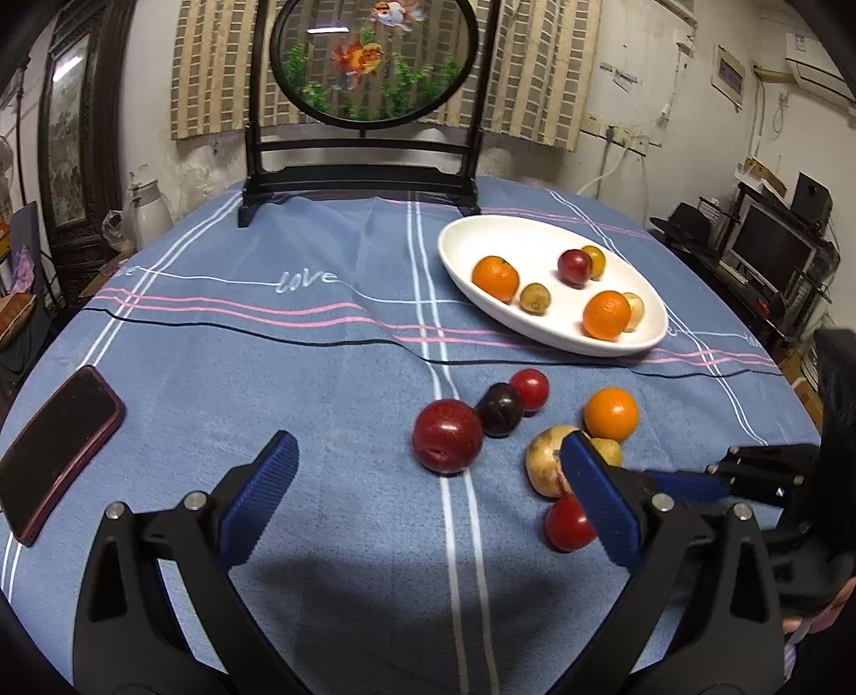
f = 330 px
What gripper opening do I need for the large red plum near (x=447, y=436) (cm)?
Probably around 3.7 centimetres.
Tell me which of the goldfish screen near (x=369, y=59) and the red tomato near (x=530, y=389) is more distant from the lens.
The goldfish screen is further.
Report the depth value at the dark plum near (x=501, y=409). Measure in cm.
I'd estimate 18.2 centimetres.
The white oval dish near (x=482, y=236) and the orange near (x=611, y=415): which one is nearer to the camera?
The orange, by the look of it.
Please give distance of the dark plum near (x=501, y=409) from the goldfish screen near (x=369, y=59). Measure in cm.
That's roughly 48.2 centimetres.
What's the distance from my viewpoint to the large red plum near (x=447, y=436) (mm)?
I'd say 155 millimetres.
